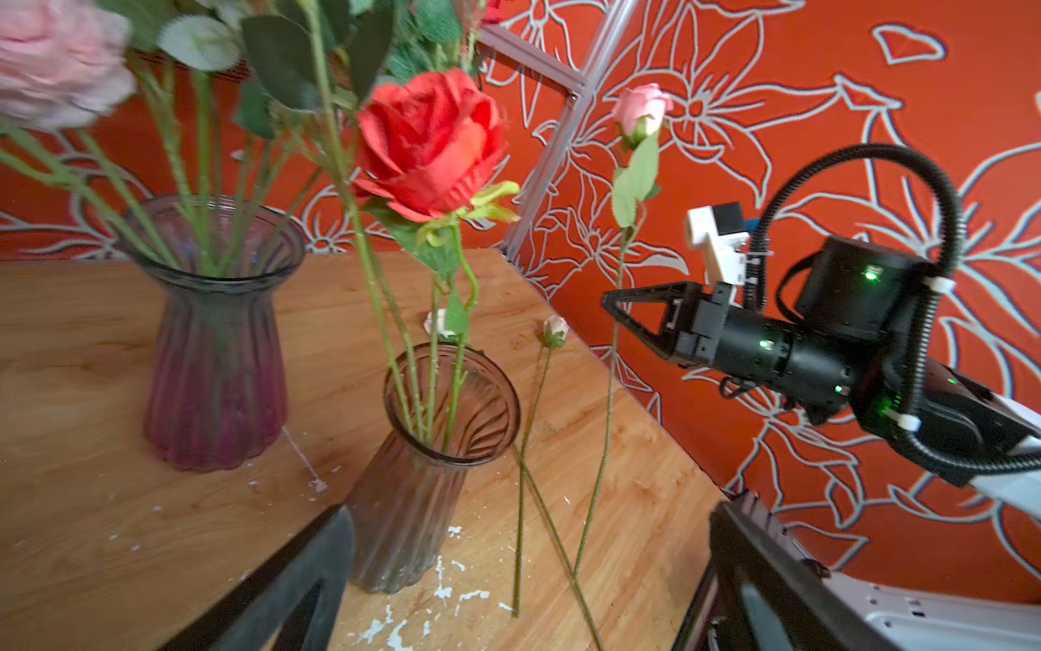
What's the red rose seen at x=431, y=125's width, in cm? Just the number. 6.4
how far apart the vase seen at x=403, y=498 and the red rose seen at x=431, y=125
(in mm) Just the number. 239
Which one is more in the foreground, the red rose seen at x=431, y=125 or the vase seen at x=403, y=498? red rose
